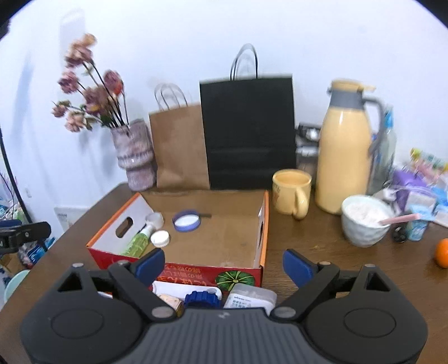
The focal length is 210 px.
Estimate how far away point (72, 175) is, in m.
0.894
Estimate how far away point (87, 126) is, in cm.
55.2
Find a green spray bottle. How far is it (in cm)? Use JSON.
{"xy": [136, 242], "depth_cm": 41.0}
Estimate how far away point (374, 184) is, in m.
0.504
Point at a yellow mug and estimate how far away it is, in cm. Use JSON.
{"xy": [291, 193], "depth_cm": 45.6}
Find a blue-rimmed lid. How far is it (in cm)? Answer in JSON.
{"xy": [186, 221], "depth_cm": 48.5}
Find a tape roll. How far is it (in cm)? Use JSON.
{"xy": [155, 219], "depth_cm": 47.8}
